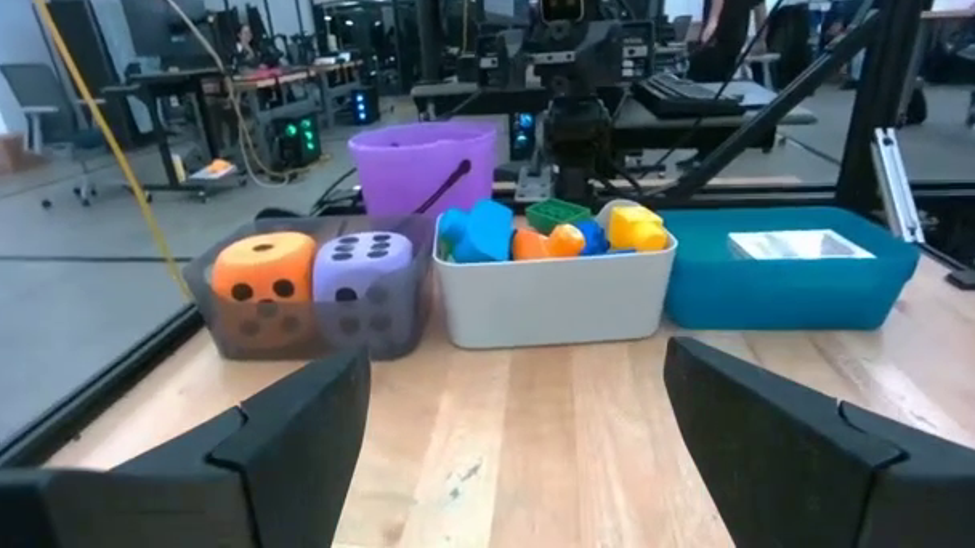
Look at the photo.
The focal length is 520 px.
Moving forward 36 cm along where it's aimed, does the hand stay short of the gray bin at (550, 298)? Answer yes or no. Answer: No
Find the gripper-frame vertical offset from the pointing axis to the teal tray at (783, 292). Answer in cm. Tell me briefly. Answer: Move 10.6 cm down.
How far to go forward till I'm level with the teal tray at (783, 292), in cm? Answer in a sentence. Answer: Depth-wise, along the approach, the teal tray at (783, 292) lies in front of the fingers by 28.3 cm.
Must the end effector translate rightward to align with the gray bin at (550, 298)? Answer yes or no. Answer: Yes
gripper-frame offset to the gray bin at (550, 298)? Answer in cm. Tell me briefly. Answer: Move 5.5 cm right, 10.9 cm down and 27.8 cm forward.
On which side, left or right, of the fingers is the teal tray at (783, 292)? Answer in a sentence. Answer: From the hand's current position, the teal tray at (783, 292) is to the right.
